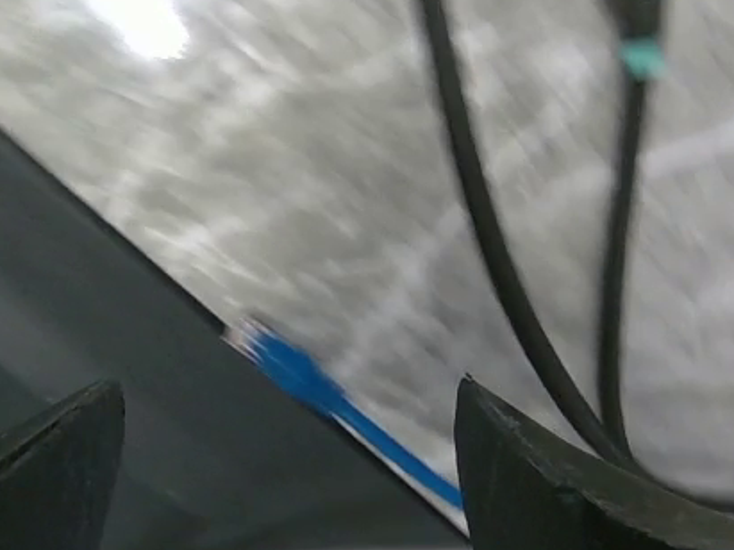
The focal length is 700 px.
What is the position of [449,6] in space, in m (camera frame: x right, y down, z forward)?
(0.022, -0.072, 0.195)

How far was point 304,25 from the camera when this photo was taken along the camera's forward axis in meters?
0.195

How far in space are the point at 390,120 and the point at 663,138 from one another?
0.079m

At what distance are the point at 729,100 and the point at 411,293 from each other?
105mm

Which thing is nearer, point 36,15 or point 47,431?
point 47,431

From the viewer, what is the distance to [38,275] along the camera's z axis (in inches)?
8.60

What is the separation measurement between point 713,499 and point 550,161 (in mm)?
144

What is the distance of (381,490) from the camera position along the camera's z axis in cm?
25.6

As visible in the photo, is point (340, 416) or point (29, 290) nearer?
point (29, 290)

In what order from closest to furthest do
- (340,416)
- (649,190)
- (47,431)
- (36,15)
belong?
(47,431), (36,15), (649,190), (340,416)

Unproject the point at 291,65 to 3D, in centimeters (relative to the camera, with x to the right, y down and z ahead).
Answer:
(-2.1, -5.9, 19.9)

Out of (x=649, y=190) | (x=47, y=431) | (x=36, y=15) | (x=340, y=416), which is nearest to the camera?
(x=47, y=431)

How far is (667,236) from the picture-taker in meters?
0.222

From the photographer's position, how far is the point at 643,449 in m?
0.252

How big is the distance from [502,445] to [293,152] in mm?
125

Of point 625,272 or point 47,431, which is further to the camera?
point 625,272

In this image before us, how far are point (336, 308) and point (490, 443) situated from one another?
0.381ft

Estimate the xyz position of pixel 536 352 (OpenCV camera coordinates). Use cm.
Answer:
(5.5, 2.5, 23.2)

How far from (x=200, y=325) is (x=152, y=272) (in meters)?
0.024

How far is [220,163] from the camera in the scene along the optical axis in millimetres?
209

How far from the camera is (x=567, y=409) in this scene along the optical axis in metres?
0.236

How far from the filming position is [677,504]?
0.285 feet

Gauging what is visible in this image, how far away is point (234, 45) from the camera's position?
19.6 cm
